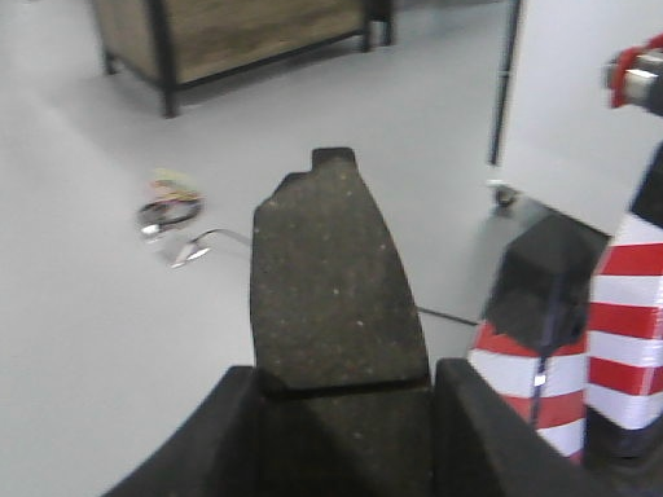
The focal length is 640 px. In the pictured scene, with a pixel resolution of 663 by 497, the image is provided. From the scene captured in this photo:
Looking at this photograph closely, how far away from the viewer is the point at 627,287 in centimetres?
109.7

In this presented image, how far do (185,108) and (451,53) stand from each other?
125.9cm

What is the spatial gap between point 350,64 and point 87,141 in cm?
120.8

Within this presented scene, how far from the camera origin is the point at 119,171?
2273mm

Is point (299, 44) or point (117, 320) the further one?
point (299, 44)

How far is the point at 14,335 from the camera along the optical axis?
1643mm

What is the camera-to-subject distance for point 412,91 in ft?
8.822

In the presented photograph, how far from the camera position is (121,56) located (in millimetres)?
2803

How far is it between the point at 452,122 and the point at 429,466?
2.405m

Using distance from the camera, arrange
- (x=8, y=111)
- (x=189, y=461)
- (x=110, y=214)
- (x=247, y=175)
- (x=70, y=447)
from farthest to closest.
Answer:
1. (x=8, y=111)
2. (x=247, y=175)
3. (x=110, y=214)
4. (x=70, y=447)
5. (x=189, y=461)

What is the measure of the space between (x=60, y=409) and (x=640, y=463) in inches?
47.81

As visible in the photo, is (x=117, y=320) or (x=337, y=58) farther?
(x=337, y=58)

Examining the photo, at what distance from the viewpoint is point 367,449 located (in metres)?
0.125

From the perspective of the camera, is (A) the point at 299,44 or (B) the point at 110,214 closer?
(B) the point at 110,214

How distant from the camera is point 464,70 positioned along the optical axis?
2825 millimetres

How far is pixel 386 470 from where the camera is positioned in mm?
125

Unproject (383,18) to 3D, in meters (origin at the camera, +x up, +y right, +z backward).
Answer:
(1.101, 0.251, -3.052)

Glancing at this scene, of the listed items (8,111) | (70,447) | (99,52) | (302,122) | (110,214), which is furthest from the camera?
(99,52)

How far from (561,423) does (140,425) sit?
2.900ft

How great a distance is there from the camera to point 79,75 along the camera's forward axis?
3.003 metres

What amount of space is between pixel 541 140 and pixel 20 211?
1.632 meters

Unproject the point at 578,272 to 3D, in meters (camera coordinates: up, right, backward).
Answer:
(-0.031, 0.320, -0.824)

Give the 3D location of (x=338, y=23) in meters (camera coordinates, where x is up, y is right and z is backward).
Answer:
(1.014, 0.032, -2.882)
